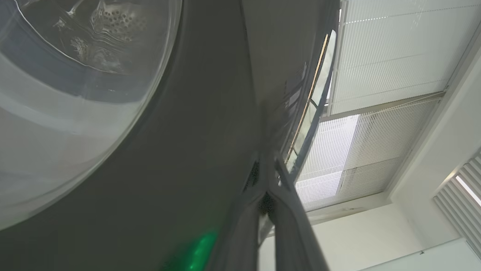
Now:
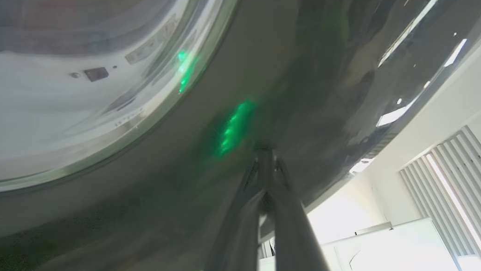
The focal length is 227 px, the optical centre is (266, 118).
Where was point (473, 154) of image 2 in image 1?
out of view
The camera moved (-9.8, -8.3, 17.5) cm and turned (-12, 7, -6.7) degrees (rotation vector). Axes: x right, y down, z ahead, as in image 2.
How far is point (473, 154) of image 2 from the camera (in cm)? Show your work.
Match in image 1: out of view, so can't triangulate
Depth by eye ≈ 174.2 cm
